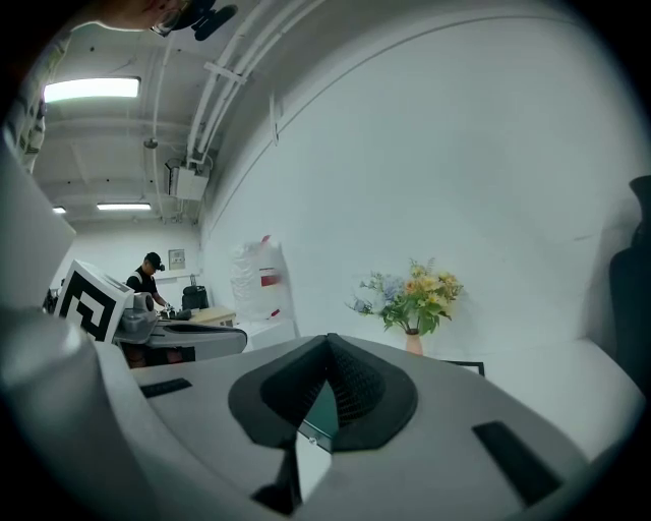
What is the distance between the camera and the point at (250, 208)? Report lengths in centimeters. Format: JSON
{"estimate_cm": 122.0}
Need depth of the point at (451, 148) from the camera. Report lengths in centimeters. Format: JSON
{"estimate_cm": 34.0}
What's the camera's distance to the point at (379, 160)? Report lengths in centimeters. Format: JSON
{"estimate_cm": 50.2}
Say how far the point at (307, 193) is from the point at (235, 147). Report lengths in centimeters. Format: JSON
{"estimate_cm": 176.2}
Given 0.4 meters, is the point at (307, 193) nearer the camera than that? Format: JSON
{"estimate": false}
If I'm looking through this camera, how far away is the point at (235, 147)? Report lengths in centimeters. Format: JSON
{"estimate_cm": 157.1}
